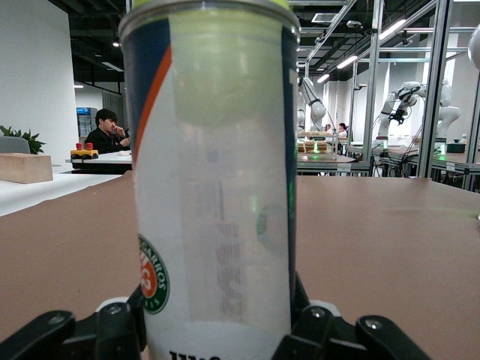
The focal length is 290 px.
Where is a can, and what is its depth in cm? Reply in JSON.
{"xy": [211, 69], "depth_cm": 8.9}
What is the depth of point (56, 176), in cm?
114.6
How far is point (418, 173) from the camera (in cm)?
117.8
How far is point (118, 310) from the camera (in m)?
0.113
